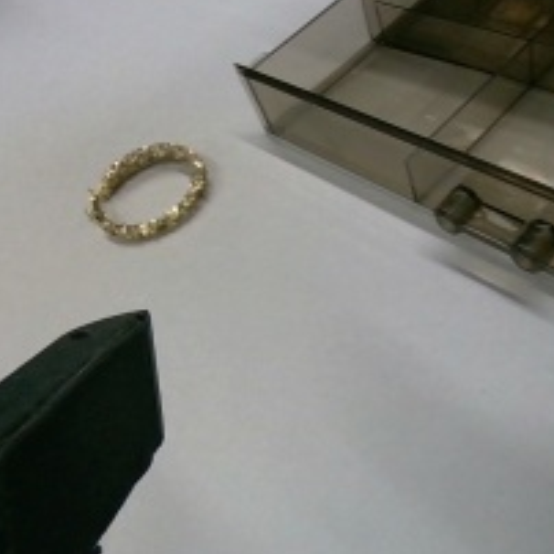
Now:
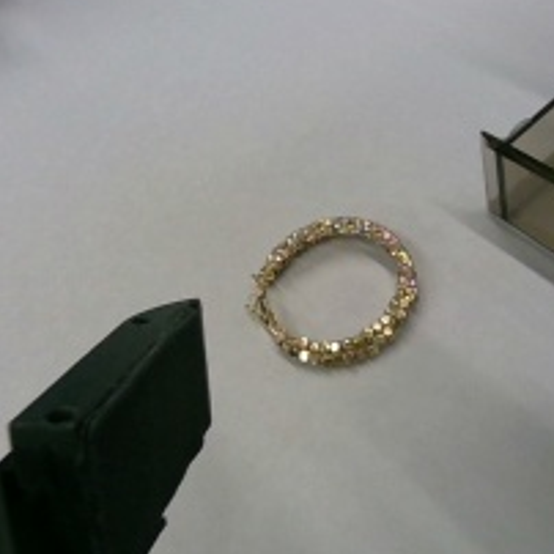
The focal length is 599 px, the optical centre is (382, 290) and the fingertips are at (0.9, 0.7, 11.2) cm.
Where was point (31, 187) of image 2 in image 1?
out of view
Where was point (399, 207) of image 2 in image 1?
[203, 138]
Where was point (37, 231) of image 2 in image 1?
out of view
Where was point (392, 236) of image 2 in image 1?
[193, 154]
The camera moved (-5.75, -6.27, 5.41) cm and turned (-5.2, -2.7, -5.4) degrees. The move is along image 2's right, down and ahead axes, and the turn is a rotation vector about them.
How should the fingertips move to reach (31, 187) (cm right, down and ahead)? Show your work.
In image 1: out of view, so can't triangulate
Estimated depth ≈ 22.0 cm
Right of the camera = (x - centre x) × depth / focal length = (31 - 382) × 22.0 / 599 = -12.9 cm
Down from the camera = (y - centre y) × depth / focal length = (187 - 290) × 22.0 / 599 = -3.8 cm
From the fingertips = (right, down, depth) - fingertips = (-12.9, -3.8, 22.0) - (0.9, 0.7, 11.2) = (-13.8, -4.5, 10.8) cm
Between the fingers? no
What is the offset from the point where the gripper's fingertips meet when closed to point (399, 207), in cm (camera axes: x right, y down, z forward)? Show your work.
In image 1: (203, 138)
Lens distortion: small
Corrected for the turn = (203, 138) rotated by (5.2, 2.7, 5.4) degrees = (246, 66)
Shift in x = 246 - 399 = -153 px
Pixels from centre = 246 - 382 = -136 px
Depth = (focal length × move right - pixels from centre × move ahead) / shift = (599 × (-5.75) - (-136) × 5.41) / (-153) = (-3444.25 - (-735.76)) / (-153) = -2708.49 / (-153) = 17.7 cm
Right of the camera = (x - centre x) × depth / focal length = (399 - 382) × 17.7 / 599 = 0.5 cm
Down from the camera = (y - centre y) × depth / focal length = (207 - 290) × 17.7 / 599 = -2.5 cm
From the fingertips = (right, down, depth) - fingertips = (0.5, -2.5, 17.7) - (0.9, 0.7, 11.2) = (-0.4, -3.2, 6.5) cm
Between the fingers? no
